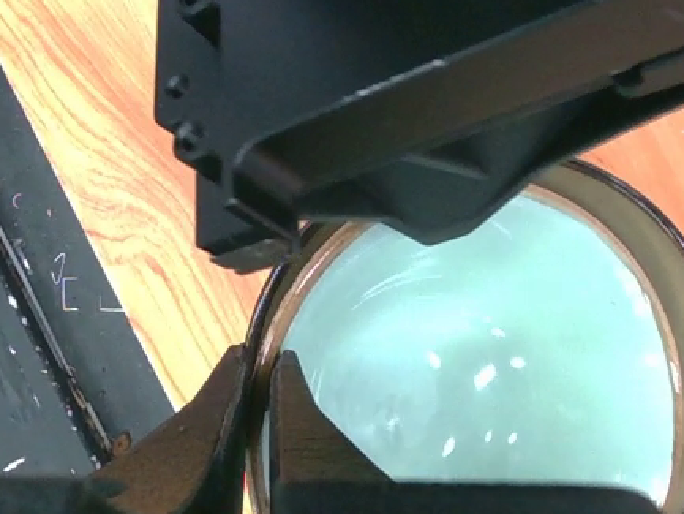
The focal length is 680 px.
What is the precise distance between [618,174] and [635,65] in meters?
0.197

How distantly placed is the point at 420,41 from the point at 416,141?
0.038ft

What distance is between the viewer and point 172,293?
0.243m

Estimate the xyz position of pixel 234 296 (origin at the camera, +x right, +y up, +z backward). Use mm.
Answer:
(-39, -14, -244)

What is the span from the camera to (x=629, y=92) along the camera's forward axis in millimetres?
69

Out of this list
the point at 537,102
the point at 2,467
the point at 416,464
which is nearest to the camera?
the point at 537,102

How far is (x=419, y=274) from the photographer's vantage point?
0.188 m

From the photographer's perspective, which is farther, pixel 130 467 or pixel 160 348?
pixel 160 348

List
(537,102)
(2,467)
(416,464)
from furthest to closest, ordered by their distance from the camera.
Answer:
(2,467)
(416,464)
(537,102)

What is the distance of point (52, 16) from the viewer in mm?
243

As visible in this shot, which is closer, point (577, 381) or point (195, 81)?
point (195, 81)

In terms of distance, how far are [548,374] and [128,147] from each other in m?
0.161

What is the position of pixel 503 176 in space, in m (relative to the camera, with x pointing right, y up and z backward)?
(0.031, 0.015, -0.134)

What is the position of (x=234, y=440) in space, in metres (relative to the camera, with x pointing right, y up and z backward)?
(-0.015, -0.026, -0.096)

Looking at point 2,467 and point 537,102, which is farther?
point 2,467

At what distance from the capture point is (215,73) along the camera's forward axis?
0.081 m

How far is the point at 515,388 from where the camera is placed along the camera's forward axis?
0.194 metres

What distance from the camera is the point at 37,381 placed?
24.0cm

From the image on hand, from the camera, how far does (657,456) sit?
18.3cm

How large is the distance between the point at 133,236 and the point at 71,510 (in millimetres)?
217

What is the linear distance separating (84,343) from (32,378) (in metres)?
0.022

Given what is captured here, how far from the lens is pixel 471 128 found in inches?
2.78

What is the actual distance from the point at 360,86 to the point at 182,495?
0.045 m
